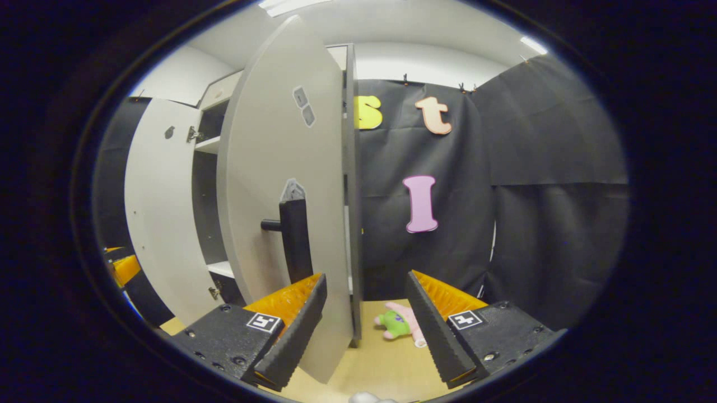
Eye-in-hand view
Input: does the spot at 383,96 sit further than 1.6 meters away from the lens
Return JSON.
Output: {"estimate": false}
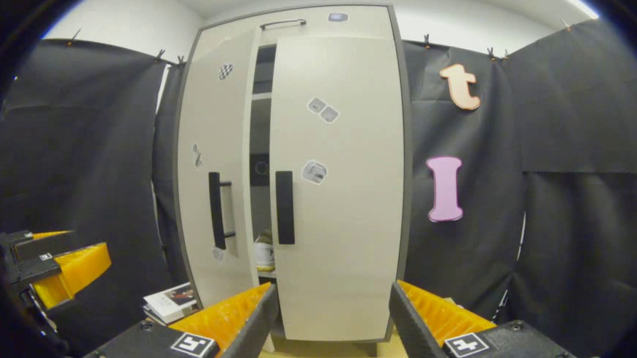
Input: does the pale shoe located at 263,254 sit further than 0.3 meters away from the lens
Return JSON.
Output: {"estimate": true}
